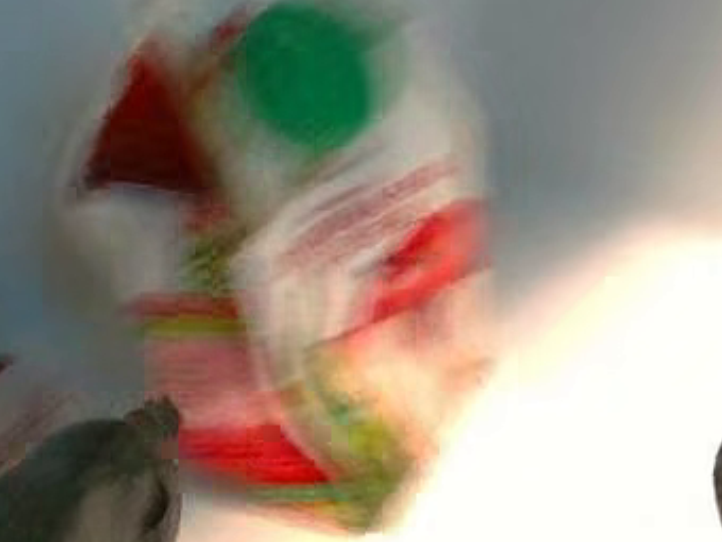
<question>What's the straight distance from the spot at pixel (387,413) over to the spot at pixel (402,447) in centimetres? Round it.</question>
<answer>1 cm</answer>
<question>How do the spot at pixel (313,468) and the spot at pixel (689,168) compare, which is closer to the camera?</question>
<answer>the spot at pixel (313,468)</answer>
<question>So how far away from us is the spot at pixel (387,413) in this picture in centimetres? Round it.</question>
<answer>19 cm</answer>
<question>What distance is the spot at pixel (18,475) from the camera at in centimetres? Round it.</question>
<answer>8 cm</answer>
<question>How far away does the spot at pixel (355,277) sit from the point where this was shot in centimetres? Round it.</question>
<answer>19 cm</answer>
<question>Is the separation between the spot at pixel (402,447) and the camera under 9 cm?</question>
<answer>no</answer>
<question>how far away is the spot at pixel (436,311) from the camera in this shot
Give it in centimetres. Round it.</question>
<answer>21 cm</answer>
